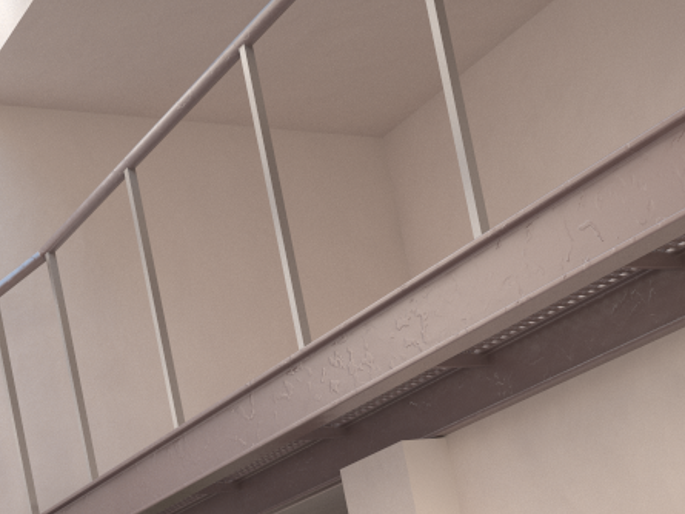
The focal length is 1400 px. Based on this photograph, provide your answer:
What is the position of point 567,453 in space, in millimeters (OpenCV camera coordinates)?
(687, 582, 4265)

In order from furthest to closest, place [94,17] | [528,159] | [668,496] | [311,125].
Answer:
[311,125] → [528,159] → [94,17] → [668,496]

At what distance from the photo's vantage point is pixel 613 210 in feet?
10.4

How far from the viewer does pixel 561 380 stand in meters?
4.27

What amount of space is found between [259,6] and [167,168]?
112 centimetres

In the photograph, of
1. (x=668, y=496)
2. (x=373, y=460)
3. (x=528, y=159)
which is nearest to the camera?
(x=668, y=496)

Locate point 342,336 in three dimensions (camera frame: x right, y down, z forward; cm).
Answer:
(0, 22, 403)

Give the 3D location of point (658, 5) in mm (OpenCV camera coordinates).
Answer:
(1380, -1055, 6543)

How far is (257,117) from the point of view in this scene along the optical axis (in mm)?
4414

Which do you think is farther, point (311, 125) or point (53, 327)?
point (311, 125)

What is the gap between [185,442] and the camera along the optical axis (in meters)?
4.83

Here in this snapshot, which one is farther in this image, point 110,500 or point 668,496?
point 110,500

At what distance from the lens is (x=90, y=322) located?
22.5 ft

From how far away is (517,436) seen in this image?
4458 millimetres

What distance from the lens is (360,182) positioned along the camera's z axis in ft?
26.4

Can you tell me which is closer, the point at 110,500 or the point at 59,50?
the point at 110,500

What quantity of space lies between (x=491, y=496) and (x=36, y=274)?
9.91ft

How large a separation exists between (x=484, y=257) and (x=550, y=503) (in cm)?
113

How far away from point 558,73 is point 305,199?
1.53 meters

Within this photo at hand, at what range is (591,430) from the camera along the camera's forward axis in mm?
4182

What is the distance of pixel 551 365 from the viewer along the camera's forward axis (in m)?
4.32

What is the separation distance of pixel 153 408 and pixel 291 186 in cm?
156

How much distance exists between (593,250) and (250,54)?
5.30ft
